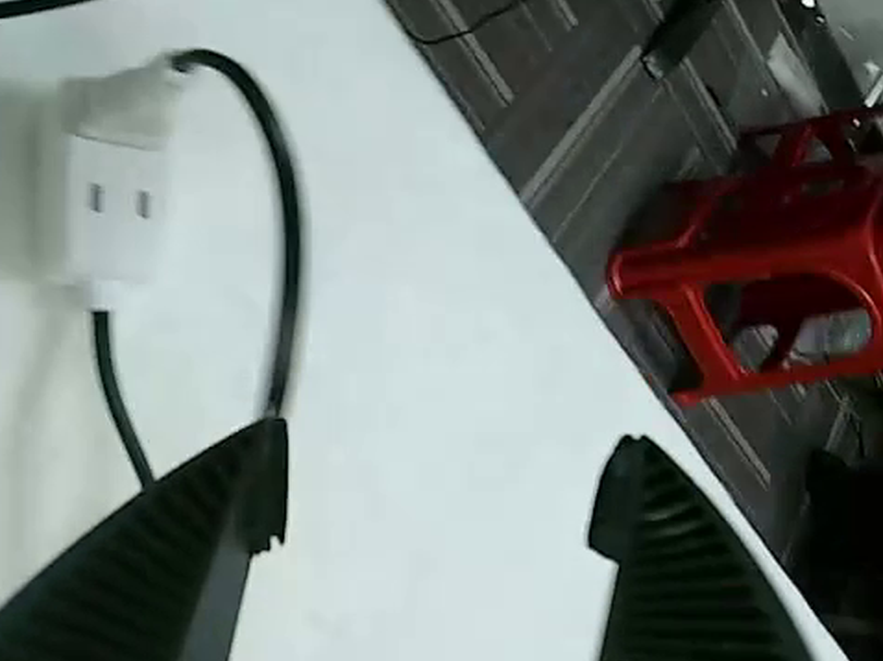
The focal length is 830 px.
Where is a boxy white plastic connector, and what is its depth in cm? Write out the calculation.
Location: (108, 122)
Opposite edges: (88, 304), (116, 73)
Span in the image = √((116 − 88)² + (304 − 73)²) = 233 px
Real span ≈ 5.7 cm
Depth = focal length × real span ÷ span in the image = 830 × 5.7 ÷ 233 = 20.3 cm
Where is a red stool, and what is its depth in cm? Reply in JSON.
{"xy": [817, 237], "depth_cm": 128.1}
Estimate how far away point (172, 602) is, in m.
0.094
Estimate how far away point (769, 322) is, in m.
1.671
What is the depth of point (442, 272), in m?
0.286
